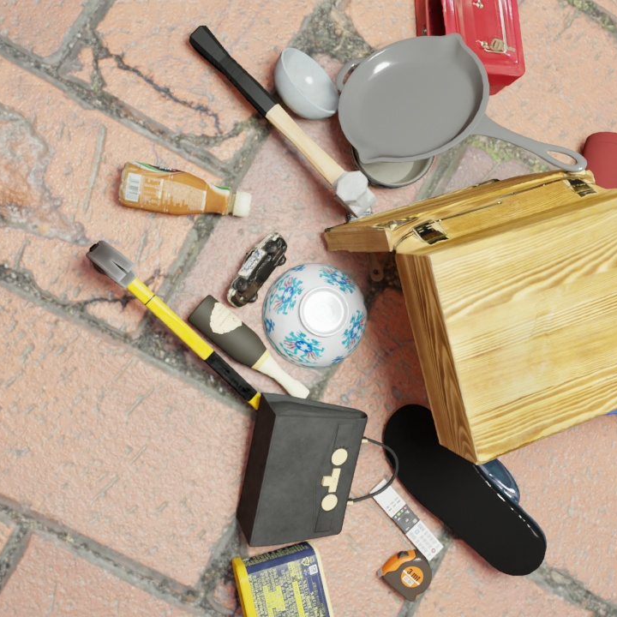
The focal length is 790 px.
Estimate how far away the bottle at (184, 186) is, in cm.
102.0
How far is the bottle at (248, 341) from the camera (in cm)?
102.6
